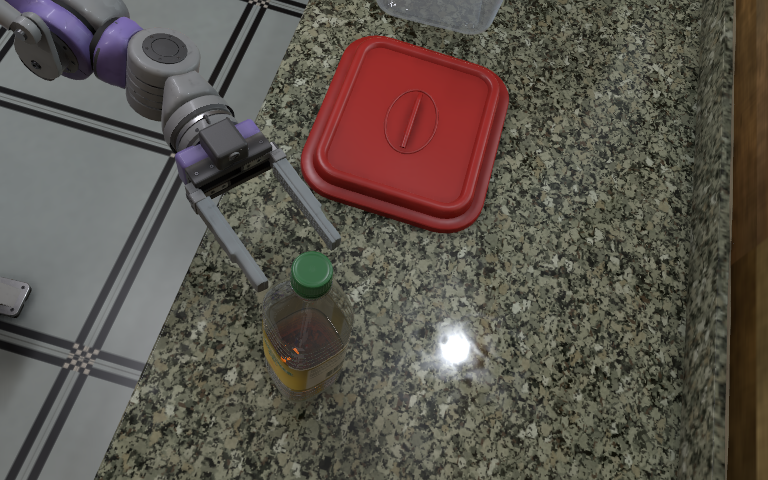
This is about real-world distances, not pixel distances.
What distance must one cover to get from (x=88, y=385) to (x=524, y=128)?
1.148 m

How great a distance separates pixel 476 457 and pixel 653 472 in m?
0.216

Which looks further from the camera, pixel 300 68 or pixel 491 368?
pixel 300 68

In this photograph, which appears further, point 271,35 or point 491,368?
point 271,35

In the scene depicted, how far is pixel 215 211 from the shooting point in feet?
2.056

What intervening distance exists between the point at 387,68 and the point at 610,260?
0.425m

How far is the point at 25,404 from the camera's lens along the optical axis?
155.7cm

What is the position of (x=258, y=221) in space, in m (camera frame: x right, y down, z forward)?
(-0.165, -0.024, 0.922)

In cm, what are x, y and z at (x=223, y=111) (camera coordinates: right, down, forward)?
(-15.1, -12.1, 66.1)

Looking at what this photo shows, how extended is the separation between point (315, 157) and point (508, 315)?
0.332 m

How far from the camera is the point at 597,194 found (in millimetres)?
1015

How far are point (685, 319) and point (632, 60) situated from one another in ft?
1.485

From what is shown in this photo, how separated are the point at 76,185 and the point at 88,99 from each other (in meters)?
0.281

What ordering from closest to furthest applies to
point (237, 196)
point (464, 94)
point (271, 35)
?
point (237, 196) < point (464, 94) < point (271, 35)

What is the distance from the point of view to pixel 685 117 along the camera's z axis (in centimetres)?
110.7

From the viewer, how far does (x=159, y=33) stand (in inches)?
26.81

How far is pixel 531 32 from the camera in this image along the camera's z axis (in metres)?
1.148

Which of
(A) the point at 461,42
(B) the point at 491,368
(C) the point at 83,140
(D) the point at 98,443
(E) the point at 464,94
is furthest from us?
(C) the point at 83,140

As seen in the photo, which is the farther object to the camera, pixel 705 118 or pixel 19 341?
pixel 19 341

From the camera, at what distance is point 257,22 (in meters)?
2.162

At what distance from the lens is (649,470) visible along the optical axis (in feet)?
2.745

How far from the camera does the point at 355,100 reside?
1009mm

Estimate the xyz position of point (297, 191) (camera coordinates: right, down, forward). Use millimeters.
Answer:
(-80, -45, 648)
